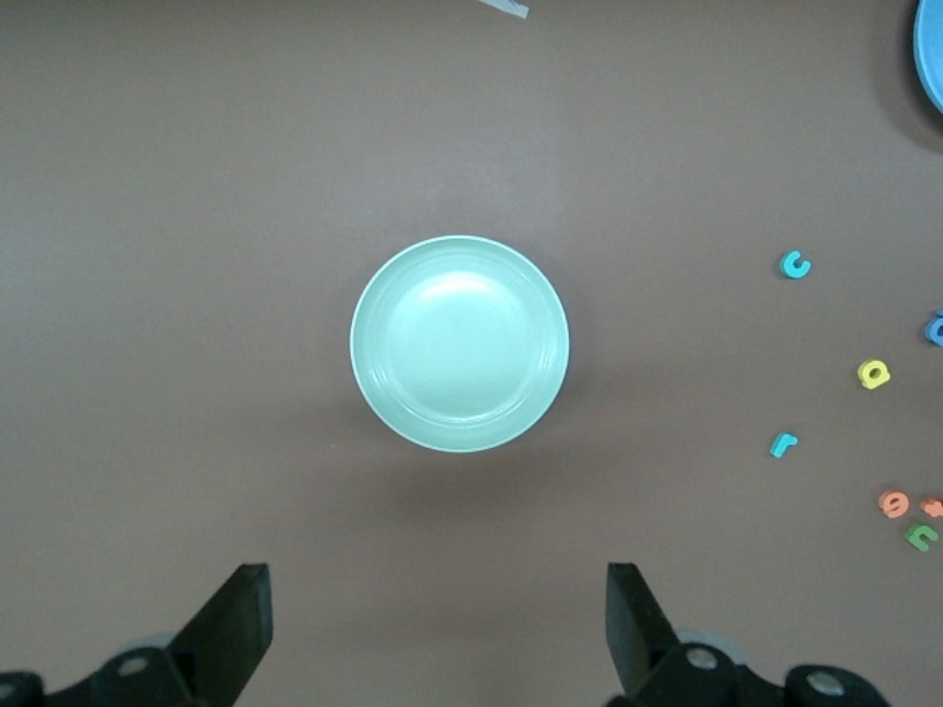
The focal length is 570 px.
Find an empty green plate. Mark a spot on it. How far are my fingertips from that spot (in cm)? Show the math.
Where the fingertips would meet: pixel (440, 575), depth ~ 16.4 cm
Empty green plate: pixel (460, 343), depth ~ 53.2 cm
Ahead = object depth - fingertip depth = 53.2 - 16.4 = 36.8 cm
Right of the fingertips ~ -0.4 cm
Down from the fingertips ~ -7.7 cm
Straight-line distance = sqrt(ahead**2 + right**2 + down**2) = sqrt(36.8**2 + (-0.4)**2 + (-7.7)**2) = 37.6 cm
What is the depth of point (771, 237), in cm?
53.4
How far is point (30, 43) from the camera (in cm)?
49.8
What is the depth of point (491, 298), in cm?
52.6
